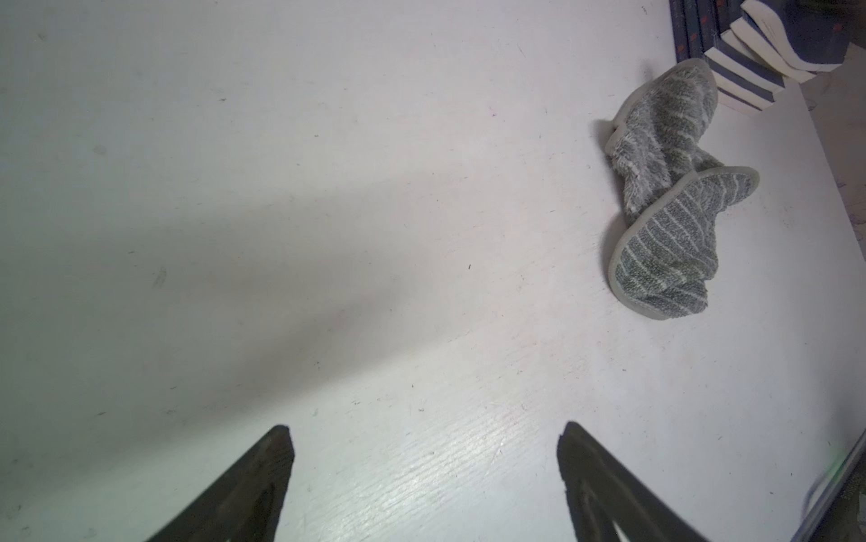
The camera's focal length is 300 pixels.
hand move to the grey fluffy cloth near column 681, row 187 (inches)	8.5 to the right / 1.1 up / 7.8 forward
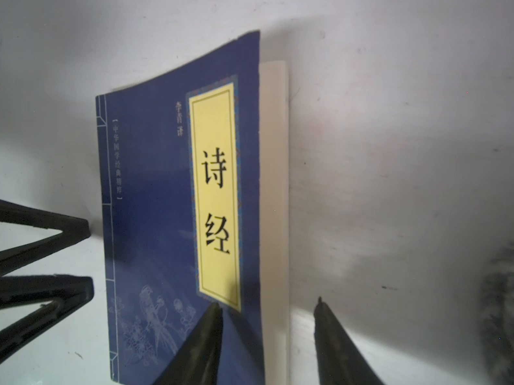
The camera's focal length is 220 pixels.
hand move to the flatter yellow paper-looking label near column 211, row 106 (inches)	0.9 to the left / 3.0 up / 1.4 forward
